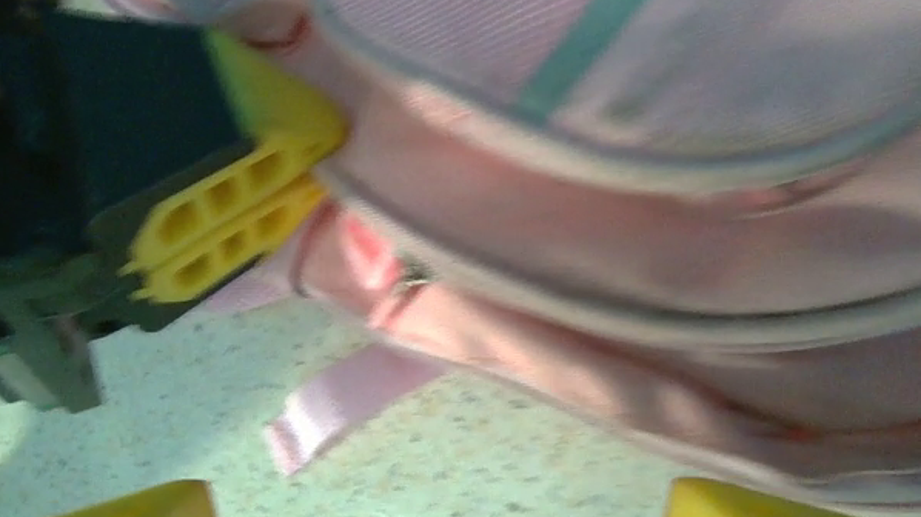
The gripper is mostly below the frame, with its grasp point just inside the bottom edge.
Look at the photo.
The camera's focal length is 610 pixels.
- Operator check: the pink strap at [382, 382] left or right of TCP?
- Left, I think.
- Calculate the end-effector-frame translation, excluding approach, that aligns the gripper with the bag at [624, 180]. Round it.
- 0.04 meters to the right and 0.04 meters up to line up with the bag at [624, 180].
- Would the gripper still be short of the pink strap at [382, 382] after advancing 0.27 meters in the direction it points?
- nope
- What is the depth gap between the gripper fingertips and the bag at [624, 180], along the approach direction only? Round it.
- Roughly 0.05 meters ahead of the tips.
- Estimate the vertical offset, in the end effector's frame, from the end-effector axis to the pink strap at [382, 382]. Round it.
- The gripper's vertical error to the pink strap at [382, 382], expressed in its own frame, is 0.07 meters down.
